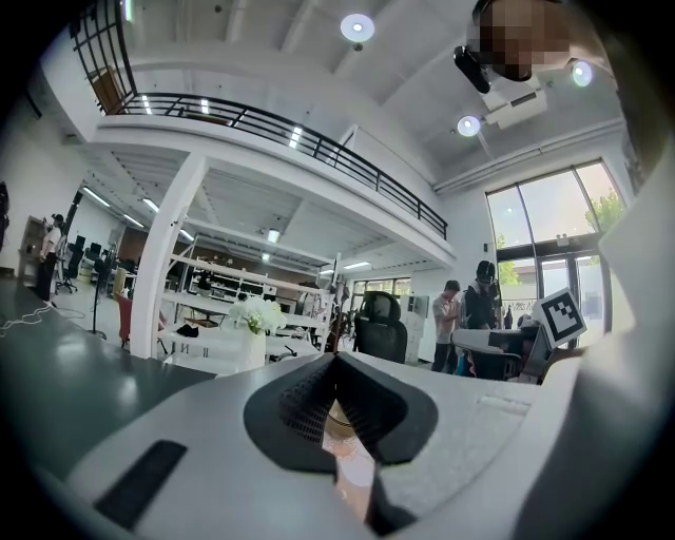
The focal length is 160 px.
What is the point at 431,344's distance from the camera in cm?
311.7

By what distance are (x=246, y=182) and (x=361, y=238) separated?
2.531 meters

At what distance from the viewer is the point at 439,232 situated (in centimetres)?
362.9

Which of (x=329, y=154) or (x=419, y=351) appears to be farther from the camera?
(x=419, y=351)

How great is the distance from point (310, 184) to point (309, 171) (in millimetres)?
192

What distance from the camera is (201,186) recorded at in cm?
219.9

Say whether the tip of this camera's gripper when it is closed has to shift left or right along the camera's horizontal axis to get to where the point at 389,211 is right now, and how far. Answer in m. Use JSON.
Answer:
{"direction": "right", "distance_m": 0.886}

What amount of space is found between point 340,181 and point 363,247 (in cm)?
204.5

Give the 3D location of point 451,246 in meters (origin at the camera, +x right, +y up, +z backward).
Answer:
(3.001, 0.665, -3.519)

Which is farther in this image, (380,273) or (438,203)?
(380,273)

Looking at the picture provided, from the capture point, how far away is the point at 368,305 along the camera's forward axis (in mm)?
927

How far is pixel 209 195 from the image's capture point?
251.7cm

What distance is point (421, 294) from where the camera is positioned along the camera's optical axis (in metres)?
3.931

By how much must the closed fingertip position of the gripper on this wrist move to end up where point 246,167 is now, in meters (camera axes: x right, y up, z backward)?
(-1.046, 1.299, -1.441)

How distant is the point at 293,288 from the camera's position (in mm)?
1796

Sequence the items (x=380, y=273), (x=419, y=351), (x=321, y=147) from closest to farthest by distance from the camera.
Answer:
1. (x=321, y=147)
2. (x=419, y=351)
3. (x=380, y=273)

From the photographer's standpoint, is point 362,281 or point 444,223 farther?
point 362,281

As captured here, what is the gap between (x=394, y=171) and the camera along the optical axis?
125.74 inches

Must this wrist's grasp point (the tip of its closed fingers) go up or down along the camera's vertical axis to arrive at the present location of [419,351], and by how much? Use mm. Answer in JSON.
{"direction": "down", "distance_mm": 1835}

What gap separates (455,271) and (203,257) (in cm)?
753.0

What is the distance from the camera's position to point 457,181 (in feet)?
10.851

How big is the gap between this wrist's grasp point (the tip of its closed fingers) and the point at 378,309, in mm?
816

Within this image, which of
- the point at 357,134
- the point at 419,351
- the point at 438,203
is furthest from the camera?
the point at 438,203

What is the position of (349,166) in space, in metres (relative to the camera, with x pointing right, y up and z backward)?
(0.272, 1.881, -2.518)

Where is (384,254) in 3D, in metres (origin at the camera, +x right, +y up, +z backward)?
(1.356, 0.475, -4.194)

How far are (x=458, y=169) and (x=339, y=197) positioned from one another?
4207mm

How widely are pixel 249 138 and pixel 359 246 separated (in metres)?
3.152
